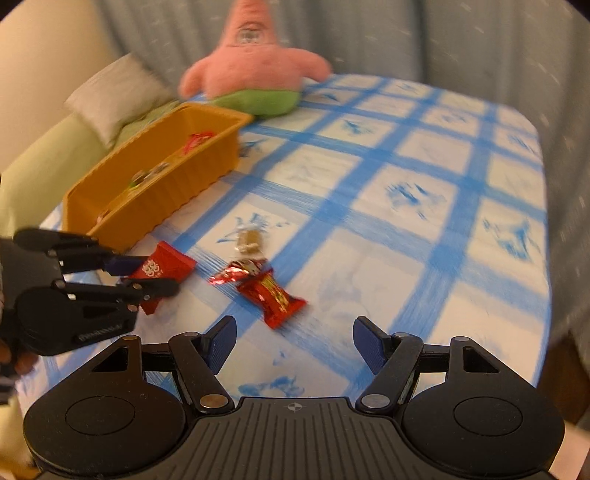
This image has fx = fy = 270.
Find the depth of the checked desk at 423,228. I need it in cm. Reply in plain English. In camera coordinates, the checked desk at 423,228 has a depth of 22.8 centimetres.
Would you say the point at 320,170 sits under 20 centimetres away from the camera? No.
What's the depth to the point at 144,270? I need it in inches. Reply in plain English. From where the picture was taken, the point at 144,270 is about 8.6 inches away.
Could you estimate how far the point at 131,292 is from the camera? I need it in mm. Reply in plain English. The camera sees the point at 131,292 at a depth of 175 millimetres.
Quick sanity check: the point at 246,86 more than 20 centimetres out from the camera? Yes.
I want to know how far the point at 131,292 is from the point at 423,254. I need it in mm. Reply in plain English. In the real scene, the point at 131,292 and the point at 423,254 are separated by 231 millimetres, point to point.
